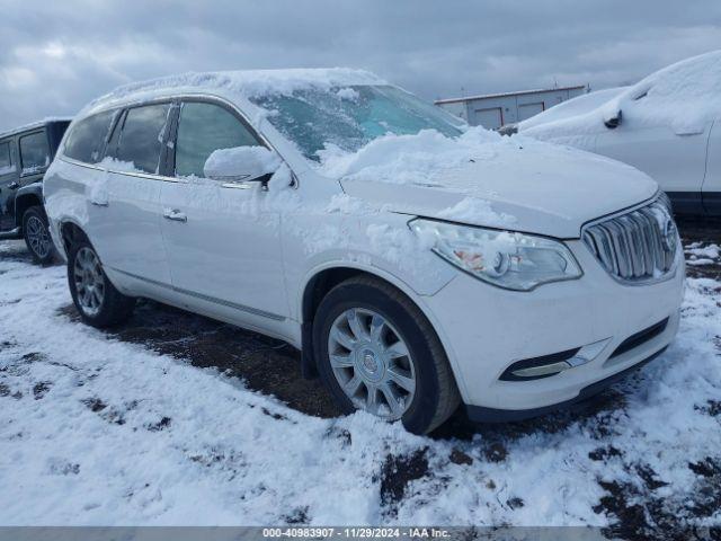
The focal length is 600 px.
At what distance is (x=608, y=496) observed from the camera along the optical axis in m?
2.28

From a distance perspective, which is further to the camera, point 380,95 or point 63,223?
point 63,223

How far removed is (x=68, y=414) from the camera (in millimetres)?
3326

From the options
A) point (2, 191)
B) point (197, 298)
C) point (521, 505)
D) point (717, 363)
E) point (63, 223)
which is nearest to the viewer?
point (521, 505)

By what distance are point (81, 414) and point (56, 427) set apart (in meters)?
0.15

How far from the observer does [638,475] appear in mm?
2373

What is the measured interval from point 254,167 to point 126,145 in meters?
1.82

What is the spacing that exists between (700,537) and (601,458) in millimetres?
484

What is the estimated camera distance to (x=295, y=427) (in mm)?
2965

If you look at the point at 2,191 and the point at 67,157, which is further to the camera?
the point at 2,191

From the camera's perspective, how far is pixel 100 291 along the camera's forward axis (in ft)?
15.5

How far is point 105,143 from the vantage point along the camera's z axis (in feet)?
14.9

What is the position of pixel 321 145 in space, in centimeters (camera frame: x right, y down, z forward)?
(-20, -65, 314)

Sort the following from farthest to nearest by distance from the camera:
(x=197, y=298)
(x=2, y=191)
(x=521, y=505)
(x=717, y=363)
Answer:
(x=2, y=191) > (x=197, y=298) > (x=717, y=363) > (x=521, y=505)

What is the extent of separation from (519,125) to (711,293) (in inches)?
159

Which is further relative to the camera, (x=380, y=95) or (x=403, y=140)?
(x=380, y=95)

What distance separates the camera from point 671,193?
565 cm

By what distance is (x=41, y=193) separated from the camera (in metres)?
8.11

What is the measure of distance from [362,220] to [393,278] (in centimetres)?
31

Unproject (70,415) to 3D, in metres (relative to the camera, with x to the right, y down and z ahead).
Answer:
(-1.61, 0.80, 3.31)

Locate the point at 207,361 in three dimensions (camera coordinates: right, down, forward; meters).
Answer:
(-1.01, 0.60, 3.93)

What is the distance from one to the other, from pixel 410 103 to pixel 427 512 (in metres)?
2.81

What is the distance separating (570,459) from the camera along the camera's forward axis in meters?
2.50
